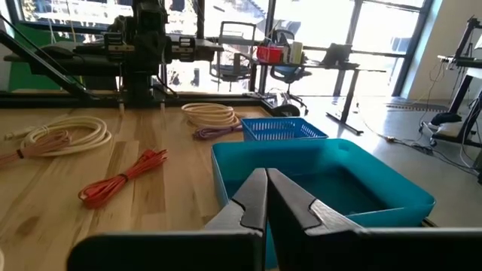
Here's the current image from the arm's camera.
1. Sharing only one half of the picture, left or right, which half would mostly leave out the blue bin at x=339, y=172?
left
2. For someone facing the lens head-on, which arm, left or right, would have to reach across their body to touch the blue bin at x=339, y=172?
right
